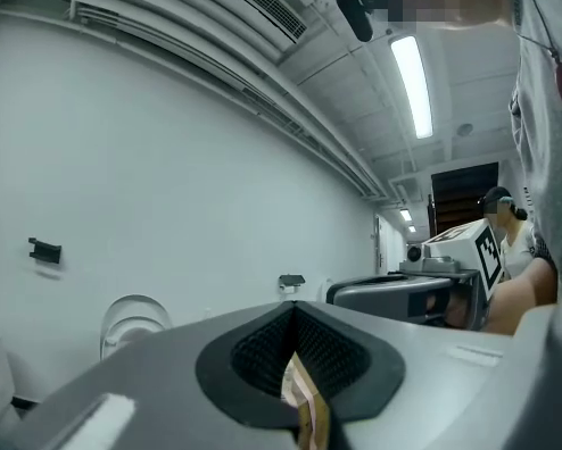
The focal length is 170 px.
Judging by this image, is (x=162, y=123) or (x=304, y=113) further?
(x=304, y=113)

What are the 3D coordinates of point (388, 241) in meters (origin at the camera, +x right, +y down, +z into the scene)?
(2.665, 0.431, 3.789)

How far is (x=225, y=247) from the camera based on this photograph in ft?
3.979

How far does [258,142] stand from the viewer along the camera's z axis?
1.515m

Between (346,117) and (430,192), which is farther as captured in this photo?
(430,192)

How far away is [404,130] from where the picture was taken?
1.456m

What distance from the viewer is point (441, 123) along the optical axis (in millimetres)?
1342

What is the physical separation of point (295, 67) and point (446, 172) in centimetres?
287.4

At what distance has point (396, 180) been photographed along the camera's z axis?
2.352 meters

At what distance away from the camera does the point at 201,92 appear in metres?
1.146

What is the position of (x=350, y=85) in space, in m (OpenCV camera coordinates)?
(0.673, -1.394, 1.325)

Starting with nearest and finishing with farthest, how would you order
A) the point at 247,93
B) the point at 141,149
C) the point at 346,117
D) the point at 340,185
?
the point at 141,149 < the point at 247,93 < the point at 346,117 < the point at 340,185

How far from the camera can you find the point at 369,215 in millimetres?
3219

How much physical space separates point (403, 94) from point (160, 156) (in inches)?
87.20

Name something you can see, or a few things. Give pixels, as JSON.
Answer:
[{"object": "raised seat", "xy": [133, 328]}]

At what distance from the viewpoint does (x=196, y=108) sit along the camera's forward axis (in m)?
1.118

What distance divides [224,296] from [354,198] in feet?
8.282

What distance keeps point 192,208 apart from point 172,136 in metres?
0.523
